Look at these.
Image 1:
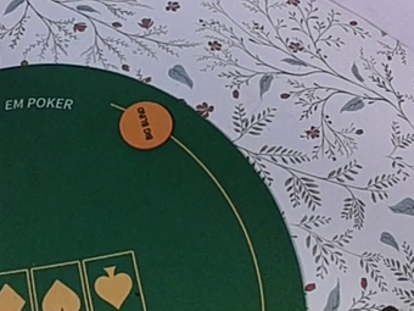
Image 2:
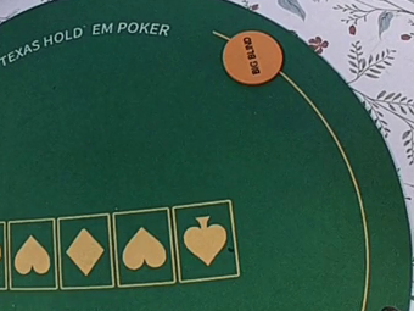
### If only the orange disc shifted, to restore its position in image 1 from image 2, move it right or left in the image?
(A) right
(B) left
B

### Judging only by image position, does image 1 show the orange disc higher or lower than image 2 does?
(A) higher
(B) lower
B

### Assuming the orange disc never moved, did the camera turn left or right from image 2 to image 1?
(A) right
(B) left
A

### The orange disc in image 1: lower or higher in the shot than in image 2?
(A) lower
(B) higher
A

